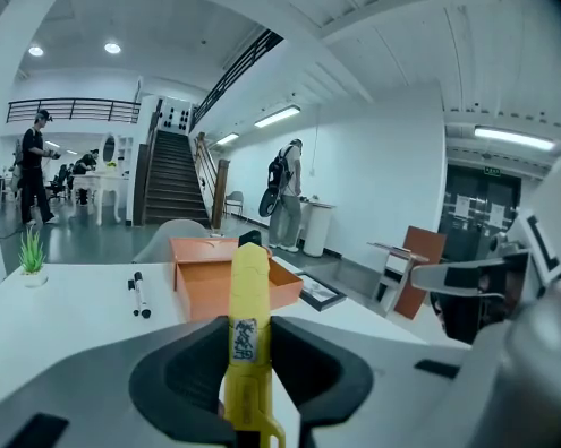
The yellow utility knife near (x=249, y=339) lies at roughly 0.09 metres from the camera.
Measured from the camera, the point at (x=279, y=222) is 2.58 metres away.
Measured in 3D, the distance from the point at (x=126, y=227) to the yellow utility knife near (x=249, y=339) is 3.06 metres.
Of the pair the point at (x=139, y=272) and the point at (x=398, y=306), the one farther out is the point at (x=398, y=306).
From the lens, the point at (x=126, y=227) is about 2.02 metres away.
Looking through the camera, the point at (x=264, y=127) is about 4.13 metres away.
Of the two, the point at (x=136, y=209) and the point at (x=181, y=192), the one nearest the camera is the point at (x=136, y=209).
